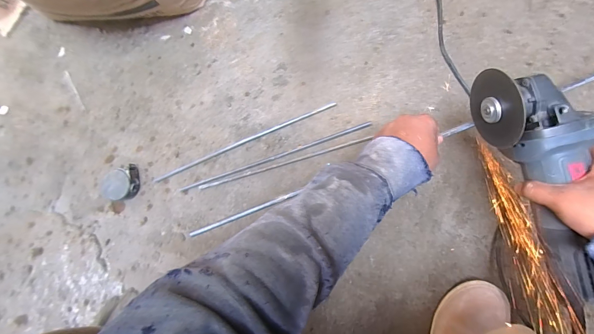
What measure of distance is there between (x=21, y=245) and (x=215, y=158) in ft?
1.45

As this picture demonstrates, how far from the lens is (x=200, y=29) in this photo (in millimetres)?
546

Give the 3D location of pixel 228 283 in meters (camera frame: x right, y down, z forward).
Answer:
(-0.051, 0.086, 0.197)

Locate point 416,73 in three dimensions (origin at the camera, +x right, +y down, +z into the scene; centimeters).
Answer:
(21.7, -17.1, 48.7)

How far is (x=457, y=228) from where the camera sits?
46.9 centimetres

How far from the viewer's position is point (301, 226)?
0.23 meters

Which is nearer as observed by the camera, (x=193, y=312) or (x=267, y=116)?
(x=193, y=312)

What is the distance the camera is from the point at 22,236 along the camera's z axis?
551mm

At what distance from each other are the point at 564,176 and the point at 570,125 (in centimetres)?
5.4

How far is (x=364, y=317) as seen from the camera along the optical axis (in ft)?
1.58

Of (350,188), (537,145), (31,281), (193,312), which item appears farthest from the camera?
(31,281)

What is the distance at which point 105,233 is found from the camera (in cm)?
56.5

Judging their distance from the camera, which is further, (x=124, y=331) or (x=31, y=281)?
(x=31, y=281)

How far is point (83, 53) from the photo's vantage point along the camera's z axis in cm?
56.6

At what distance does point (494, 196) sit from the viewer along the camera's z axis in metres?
0.34

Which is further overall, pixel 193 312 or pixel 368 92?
pixel 368 92

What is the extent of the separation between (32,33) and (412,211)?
2.828 feet

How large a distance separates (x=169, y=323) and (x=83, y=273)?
518 millimetres

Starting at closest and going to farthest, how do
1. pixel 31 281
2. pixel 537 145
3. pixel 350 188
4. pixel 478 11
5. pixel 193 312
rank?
1. pixel 193 312
2. pixel 350 188
3. pixel 537 145
4. pixel 478 11
5. pixel 31 281

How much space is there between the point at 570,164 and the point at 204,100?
55.5 cm

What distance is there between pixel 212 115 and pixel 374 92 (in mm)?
319

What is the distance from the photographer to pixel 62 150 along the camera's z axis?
57.8 cm

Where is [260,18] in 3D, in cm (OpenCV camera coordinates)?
(-7.1, -29.0, 52.4)
